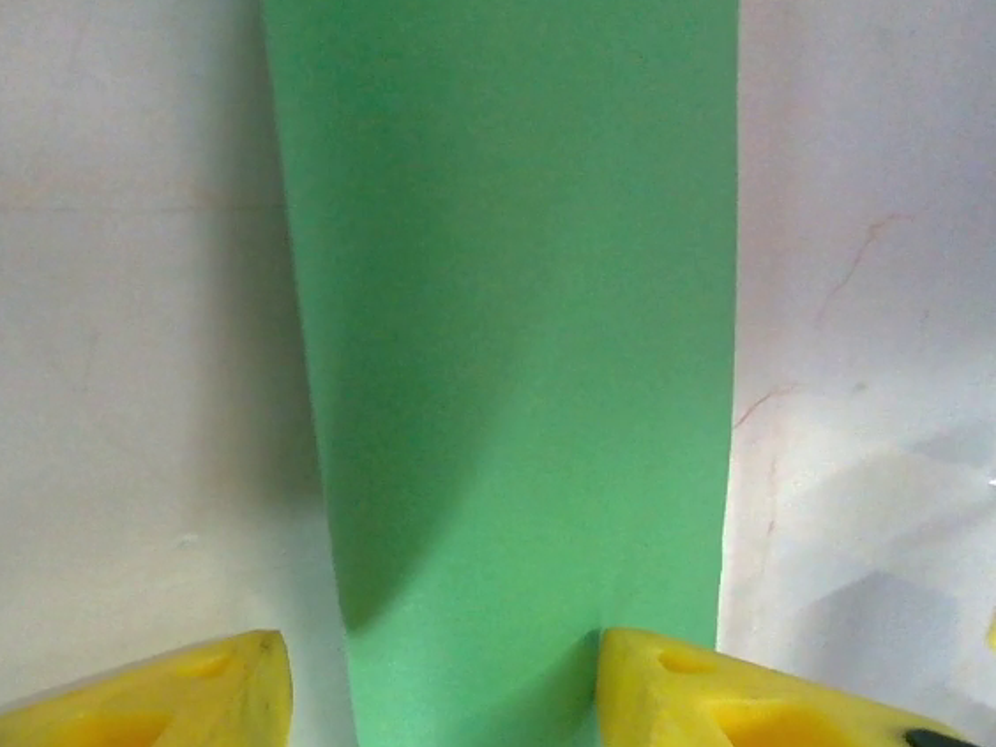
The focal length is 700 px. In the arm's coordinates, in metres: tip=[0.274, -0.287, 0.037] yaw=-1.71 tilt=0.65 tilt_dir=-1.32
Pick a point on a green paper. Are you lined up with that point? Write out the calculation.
Green paper: at (511, 156)
Spot straight below the gripper: (420, 647)
Offset right in the picture ≈ 0.010 m
Offset up in the picture ≈ 0.065 m
Picture right, in the arm's axes = (cos(yaw), sin(yaw)) = (cos(-1.71), sin(-1.71)) = (-0.139, -0.990)
Picture up, in the arm's axes = (-sin(yaw), cos(yaw)) = (0.990, -0.139)
Move = offset right × picture right + offset up × picture up = 0.010 × (-0.139, -0.990) + 0.065 × (0.990, -0.139) = (0.063, -0.019) m
Target = tip + move = (0.274, -0.287) + (0.063, -0.019) = (0.337, -0.306) m
Length of the move = √(0.063² + (-0.019)²) = 0.066 m
Lined up (within 0.02 m)? 0.066 ≥ 0.02, so no
